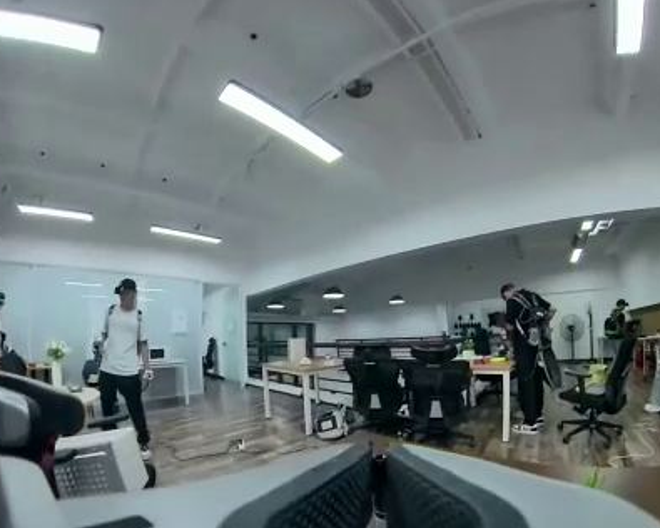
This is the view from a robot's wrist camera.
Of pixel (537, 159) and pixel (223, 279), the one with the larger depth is pixel (223, 279).
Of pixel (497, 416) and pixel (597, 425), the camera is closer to pixel (597, 425).
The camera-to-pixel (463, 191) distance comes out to 2.71 meters.
